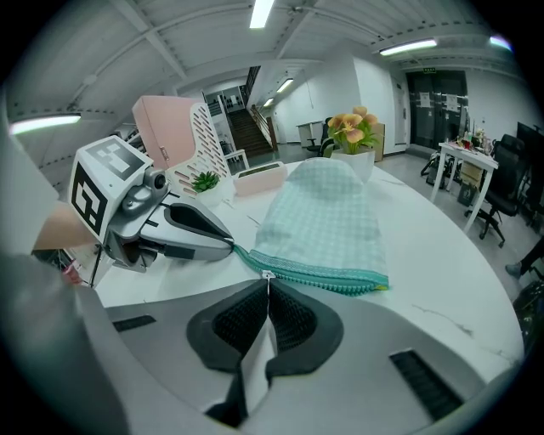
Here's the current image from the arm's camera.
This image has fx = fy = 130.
depth gap the pouch at (327, 212) vs pixel (291, 268) (cm): 4
proximity winner the zipper at (331, 275) vs pixel (239, 132): zipper at (331, 275)
camera range to pixel (242, 173) (cm): 33
pixel (298, 183) camera range (cm): 19
more distant of pixel (342, 109) / pixel (374, 286): pixel (342, 109)
depth at pixel (269, 256) (cm): 13
